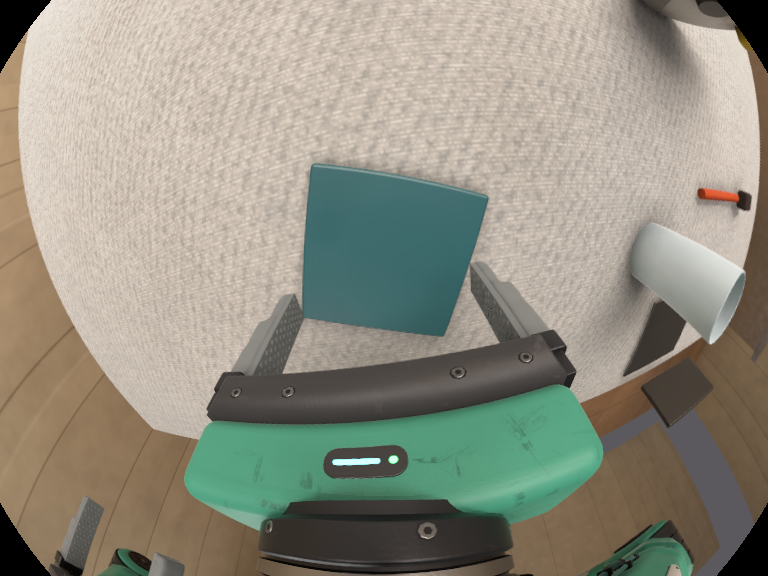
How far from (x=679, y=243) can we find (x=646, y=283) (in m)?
0.06

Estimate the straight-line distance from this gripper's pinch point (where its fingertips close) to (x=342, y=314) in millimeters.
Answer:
69

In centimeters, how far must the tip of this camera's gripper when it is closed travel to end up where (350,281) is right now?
5.0

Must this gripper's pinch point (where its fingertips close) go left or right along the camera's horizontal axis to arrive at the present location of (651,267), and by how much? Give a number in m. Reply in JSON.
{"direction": "right", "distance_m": 0.269}

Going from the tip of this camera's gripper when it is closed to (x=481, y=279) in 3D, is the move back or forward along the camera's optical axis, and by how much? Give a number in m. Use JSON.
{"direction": "back", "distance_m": 0.029}

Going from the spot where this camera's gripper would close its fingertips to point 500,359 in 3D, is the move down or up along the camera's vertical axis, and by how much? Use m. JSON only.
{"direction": "down", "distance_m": 0.018}

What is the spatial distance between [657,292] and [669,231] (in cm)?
6.6

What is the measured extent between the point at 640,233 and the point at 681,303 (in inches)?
3.55

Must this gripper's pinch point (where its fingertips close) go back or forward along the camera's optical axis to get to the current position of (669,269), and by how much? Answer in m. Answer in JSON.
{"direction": "back", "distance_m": 0.021}

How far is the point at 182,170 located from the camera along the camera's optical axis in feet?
0.54

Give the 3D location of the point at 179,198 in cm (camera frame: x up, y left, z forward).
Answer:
(7.8, 17.9, 17.5)

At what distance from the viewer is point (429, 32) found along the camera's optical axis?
0.12 metres

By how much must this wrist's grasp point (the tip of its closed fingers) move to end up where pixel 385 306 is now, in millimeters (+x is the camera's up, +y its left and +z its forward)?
(-13, -2, 53)

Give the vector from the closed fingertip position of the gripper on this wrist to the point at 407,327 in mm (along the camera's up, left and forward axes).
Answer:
(-32, -21, 64)

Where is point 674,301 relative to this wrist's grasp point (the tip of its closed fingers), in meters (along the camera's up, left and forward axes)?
(-0.010, -0.276, -0.024)

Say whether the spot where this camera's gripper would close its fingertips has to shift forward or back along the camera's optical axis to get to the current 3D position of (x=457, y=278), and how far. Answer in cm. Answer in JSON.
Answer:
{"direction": "forward", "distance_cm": 4.1}

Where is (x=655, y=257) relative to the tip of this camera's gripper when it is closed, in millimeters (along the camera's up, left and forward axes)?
(33, -269, -3)

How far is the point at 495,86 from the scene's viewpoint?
0.14 meters

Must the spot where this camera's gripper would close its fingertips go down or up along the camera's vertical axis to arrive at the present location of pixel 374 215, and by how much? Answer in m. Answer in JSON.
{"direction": "up", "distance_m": 0.053}

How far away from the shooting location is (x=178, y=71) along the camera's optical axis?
0.12 metres
